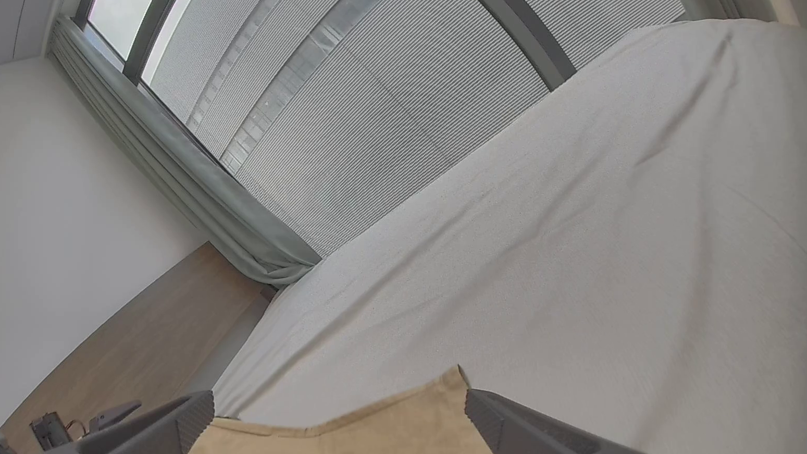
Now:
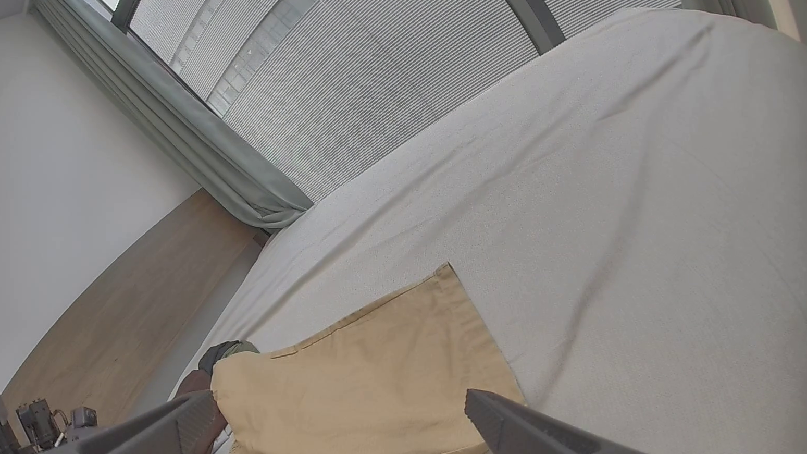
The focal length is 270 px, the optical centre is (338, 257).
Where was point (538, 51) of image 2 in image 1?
[549, 88]
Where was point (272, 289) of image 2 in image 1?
[270, 357]
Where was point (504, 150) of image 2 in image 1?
[526, 207]
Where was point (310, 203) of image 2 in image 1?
[318, 258]
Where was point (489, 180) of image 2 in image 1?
[511, 248]
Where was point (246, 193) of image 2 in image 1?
[252, 248]
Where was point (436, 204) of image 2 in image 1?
[447, 276]
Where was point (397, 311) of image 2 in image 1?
[394, 425]
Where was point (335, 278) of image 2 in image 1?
[331, 360]
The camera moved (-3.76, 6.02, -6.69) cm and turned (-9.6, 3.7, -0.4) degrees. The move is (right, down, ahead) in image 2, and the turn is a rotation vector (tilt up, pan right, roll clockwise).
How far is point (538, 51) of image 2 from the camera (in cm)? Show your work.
Same point in image 1: (549, 88)
Lens distortion: too large to triangulate
Estimated depth ≈ 74.4 cm
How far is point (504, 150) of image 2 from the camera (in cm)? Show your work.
Same point in image 1: (526, 207)
Lens distortion: too large to triangulate
Estimated depth ≈ 43.2 cm
